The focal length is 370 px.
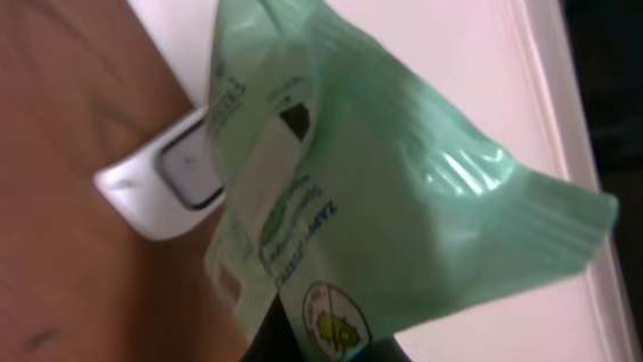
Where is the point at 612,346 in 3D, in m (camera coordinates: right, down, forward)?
(0.330, 0.187, 0.428)

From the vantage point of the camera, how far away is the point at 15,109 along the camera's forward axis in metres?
0.312

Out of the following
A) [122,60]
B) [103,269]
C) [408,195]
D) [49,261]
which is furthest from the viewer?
[122,60]

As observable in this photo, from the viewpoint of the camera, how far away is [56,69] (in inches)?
13.41

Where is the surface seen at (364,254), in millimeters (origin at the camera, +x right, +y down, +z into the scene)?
(8, 13, 68)

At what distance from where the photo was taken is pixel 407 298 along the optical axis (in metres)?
0.065

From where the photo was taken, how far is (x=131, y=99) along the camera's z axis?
394 millimetres

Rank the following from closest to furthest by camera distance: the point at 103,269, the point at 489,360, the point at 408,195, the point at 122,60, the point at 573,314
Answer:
the point at 408,195 < the point at 103,269 < the point at 122,60 < the point at 573,314 < the point at 489,360

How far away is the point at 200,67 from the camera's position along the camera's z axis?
1.409 ft

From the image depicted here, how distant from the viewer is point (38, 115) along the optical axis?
32.4cm

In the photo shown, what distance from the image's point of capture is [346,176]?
0.236 feet

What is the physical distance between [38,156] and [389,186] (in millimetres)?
363

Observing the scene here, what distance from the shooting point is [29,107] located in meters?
0.319

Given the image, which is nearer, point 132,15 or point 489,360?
point 132,15

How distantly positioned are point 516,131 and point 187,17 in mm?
350

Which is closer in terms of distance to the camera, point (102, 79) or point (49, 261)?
point (49, 261)

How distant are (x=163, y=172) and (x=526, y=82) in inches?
12.72

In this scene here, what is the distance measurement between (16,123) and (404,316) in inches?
14.82

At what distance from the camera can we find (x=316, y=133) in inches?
3.04

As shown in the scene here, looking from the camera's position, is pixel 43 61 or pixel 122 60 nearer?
pixel 43 61

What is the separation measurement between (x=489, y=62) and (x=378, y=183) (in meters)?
0.280

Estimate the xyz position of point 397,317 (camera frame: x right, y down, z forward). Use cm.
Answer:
(1.3, 2.4, 6.5)
